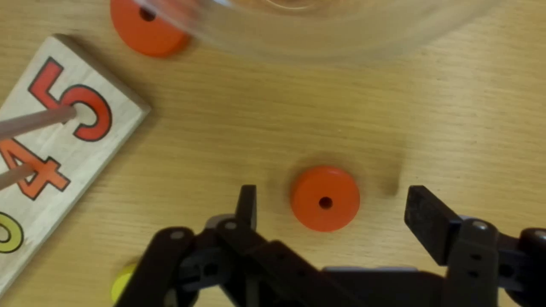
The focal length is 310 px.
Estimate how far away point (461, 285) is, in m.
0.080
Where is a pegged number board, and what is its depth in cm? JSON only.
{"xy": [69, 149], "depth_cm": 16.1}
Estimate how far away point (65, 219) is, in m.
0.186
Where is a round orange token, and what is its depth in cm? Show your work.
Location: (325, 201)
Edges: (291, 198), (359, 198)
Apparent span = 359 − 291 = 68 px
Real span ≈ 3.7 cm
Distance from the camera = focal length × real span / apparent span = 310 × 3.7 / 68 = 16.9 cm
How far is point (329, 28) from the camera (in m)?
0.151
